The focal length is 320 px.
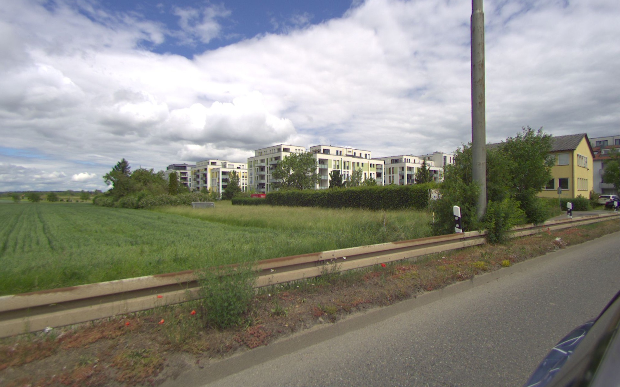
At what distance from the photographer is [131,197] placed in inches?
2544

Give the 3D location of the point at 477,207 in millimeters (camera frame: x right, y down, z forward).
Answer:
(3947, 395, 7354)

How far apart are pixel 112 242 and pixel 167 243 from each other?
2.33m

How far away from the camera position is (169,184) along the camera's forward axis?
74.3 meters

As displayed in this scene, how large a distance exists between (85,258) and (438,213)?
10429mm

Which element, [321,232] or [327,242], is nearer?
[327,242]

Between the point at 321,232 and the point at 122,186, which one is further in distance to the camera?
the point at 122,186

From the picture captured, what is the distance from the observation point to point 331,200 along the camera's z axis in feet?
162

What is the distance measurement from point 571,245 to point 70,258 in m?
15.0

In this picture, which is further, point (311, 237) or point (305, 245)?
point (311, 237)

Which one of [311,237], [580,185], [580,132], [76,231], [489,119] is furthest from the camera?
[580,132]

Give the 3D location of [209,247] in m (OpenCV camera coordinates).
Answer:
(-3.86, 2.25, 12.86)

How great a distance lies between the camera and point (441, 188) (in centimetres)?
768

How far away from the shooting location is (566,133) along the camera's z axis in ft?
163

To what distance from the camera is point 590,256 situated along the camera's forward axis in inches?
303

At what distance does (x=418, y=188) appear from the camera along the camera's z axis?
126 feet

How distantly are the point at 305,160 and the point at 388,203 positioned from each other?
26.2m

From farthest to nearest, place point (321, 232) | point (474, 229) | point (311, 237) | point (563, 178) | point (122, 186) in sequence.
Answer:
1. point (122, 186)
2. point (563, 178)
3. point (321, 232)
4. point (311, 237)
5. point (474, 229)

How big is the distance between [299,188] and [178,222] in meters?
37.3

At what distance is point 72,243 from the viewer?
1372 centimetres

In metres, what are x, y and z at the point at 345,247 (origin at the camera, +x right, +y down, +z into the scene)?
(1.72, 2.39, 13.86)

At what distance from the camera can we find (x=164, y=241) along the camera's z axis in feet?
48.7

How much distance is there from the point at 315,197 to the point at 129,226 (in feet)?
104
